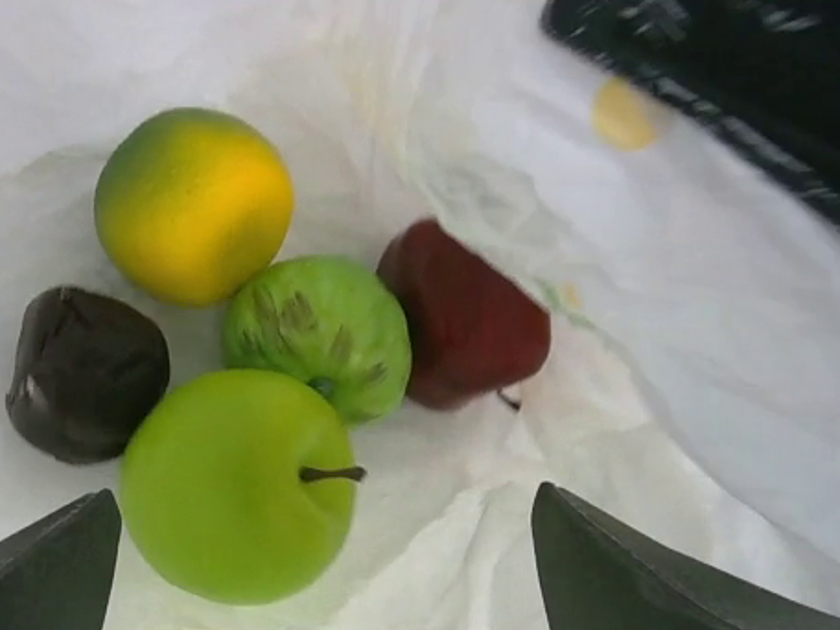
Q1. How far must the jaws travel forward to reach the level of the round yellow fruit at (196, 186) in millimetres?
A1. 125 mm

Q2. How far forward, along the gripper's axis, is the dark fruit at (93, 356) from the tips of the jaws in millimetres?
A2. 78 mm

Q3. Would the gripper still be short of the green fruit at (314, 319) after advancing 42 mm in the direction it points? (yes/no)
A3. yes

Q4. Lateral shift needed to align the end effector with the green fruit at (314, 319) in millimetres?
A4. left: 4 mm

